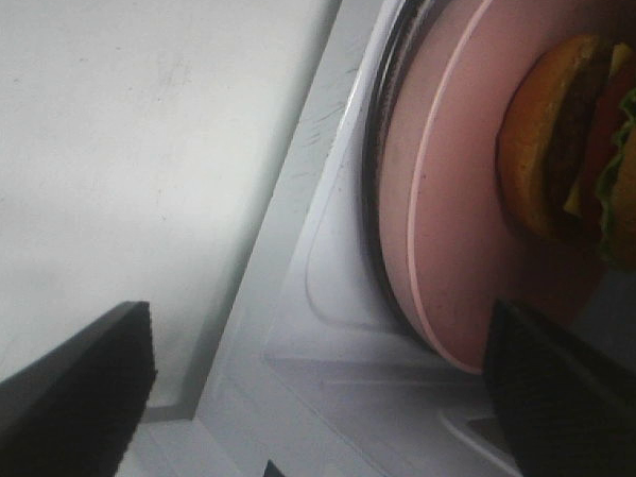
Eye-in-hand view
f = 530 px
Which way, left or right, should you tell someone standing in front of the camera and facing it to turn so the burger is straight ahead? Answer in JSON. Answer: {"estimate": "left"}
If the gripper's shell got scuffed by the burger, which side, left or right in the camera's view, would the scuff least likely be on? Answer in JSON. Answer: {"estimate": "left"}
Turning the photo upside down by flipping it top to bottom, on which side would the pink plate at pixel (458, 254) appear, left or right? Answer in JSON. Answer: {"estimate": "right"}
